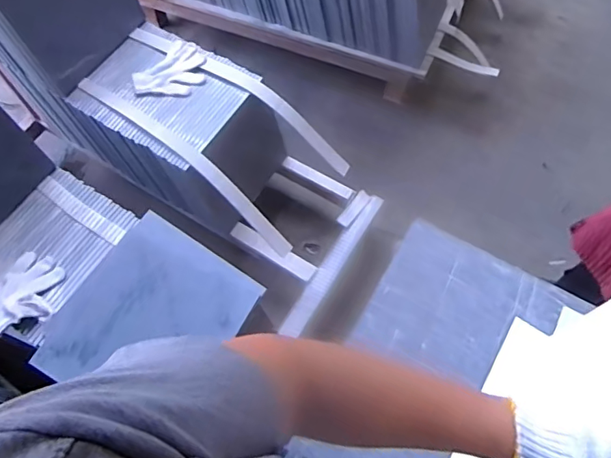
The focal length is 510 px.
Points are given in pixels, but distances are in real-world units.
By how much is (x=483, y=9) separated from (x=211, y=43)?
1.046 meters

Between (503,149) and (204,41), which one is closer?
(503,149)

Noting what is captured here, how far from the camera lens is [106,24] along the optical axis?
4.035 ft

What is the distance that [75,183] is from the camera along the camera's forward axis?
1140 millimetres

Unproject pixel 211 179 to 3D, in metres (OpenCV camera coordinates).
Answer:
(-0.216, -0.114, 1.155)

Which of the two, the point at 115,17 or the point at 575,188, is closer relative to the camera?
the point at 115,17

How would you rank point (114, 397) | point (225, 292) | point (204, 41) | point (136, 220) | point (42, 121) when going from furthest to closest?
point (204, 41) > point (42, 121) > point (136, 220) > point (225, 292) > point (114, 397)

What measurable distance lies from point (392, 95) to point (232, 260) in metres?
0.784

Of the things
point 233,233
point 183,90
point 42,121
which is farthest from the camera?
point 42,121

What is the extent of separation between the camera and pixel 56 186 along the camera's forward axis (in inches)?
44.07

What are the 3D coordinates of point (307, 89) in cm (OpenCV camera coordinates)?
(0.7, -51.6, 185.4)

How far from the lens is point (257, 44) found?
1820 millimetres

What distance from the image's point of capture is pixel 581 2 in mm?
2077

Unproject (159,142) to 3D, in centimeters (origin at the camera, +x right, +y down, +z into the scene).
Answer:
(-34.0, -20.2, 116.5)

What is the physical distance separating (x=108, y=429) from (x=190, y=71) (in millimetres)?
1144

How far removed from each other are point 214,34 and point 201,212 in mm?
839

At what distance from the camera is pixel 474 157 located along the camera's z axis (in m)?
1.711

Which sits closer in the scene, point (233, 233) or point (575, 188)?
point (233, 233)

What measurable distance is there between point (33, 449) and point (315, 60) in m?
1.769

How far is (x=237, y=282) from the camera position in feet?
3.189

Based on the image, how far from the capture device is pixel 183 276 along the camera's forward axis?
99.2cm

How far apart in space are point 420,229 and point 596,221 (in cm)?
48.6

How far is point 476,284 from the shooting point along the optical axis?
2.730 ft
